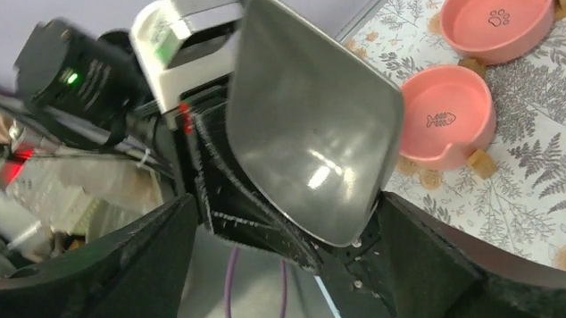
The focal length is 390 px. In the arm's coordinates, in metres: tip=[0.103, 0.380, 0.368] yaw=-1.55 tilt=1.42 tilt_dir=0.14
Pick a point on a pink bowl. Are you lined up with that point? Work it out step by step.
Pink bowl: at (449, 121)
Going straight down, the gripper lands at: (337, 224)
Offset right in the picture: about -0.008 m (as if seen from straight overhead; perspective puts the point's pixel right of the landing spot)
Offset up in the picture: about 0.208 m
Picture right, in the arm's axes = (cos(yaw), sin(yaw)) = (cos(-1.55), sin(-1.55)) = (0.021, -1.000)
Picture up, in the arm's axes = (-sin(yaw), cos(yaw)) = (1.000, 0.021)
Move = offset right * picture right + offset up * picture up = -0.008 * (0.021, -1.000) + 0.208 * (1.000, 0.021) = (0.208, 0.012) m
Target = tip + move = (0.103, 0.380) + (0.208, 0.012) = (0.311, 0.392) m
Distance to move = sqrt(0.208^2 + 0.012^2) = 0.208 m
Lined up (within 0.02 m)? 0.208 >= 0.02, so no
